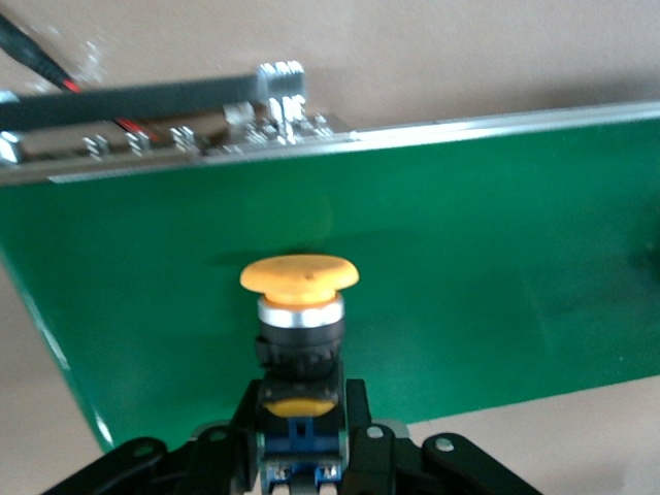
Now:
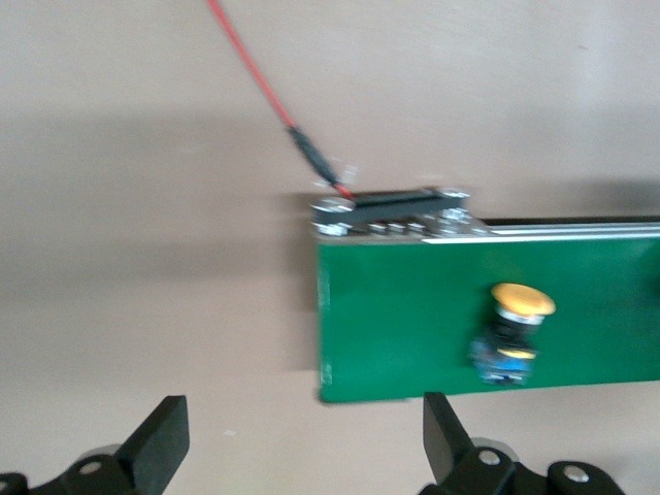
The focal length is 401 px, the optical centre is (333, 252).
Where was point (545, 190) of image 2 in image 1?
[472, 66]
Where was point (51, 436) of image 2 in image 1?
out of view
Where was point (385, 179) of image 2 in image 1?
[168, 67]
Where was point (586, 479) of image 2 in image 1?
on the gripper
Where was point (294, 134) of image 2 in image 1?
out of view
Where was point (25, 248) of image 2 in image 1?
out of view
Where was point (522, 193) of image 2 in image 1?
[432, 75]
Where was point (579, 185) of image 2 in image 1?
[530, 52]
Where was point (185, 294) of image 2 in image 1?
out of view
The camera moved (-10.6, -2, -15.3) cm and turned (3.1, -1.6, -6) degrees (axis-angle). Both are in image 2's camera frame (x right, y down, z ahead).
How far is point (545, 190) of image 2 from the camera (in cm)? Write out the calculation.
Same point in image 1: (472, 66)
Lens distortion: small
With the camera's turn undone = (472, 66) rotated by (-3.1, 1.6, 6) degrees = (499, 106)
Disparity in y = 106 - 190 = -84 px
Pixels from centre = 106 - 252 = -146 px
Depth = (focal length · move down - pixels from centre · move ahead) / disparity = (401 · (-2) - (-146) · (-15.3)) / (-84) = (-802 - 2233.8) / (-84) = -3035.8 / (-84) = 36.1 cm
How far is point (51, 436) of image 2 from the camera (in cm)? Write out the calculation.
Same point in image 1: out of view, so can't triangulate
Depth ≈ 41.7 cm
